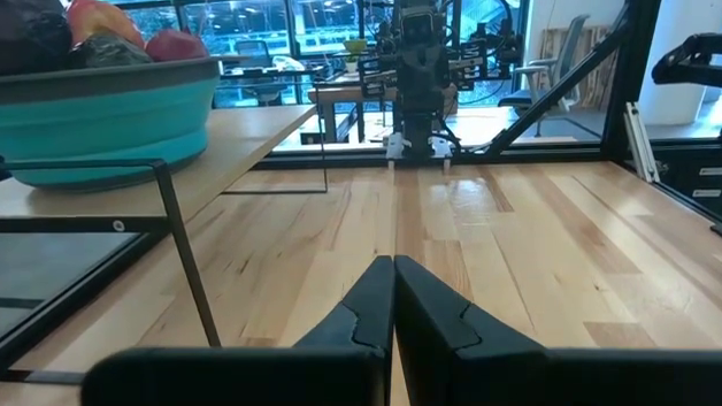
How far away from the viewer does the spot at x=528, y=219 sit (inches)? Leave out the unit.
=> 19.8
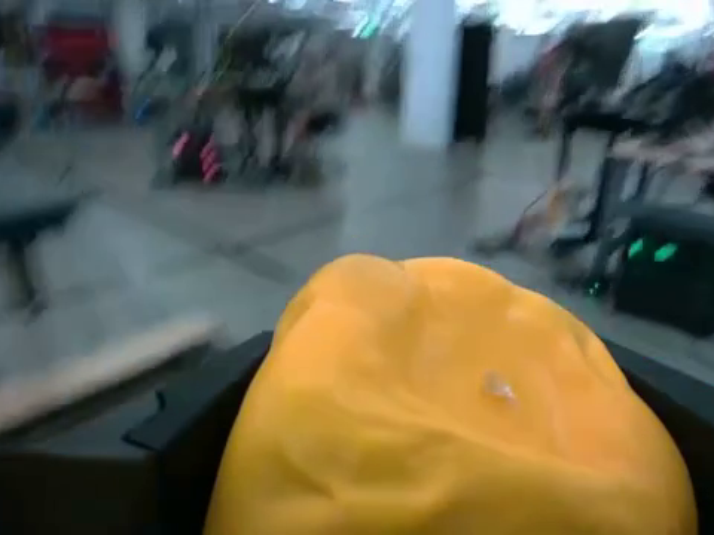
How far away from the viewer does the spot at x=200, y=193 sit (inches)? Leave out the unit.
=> 172.6
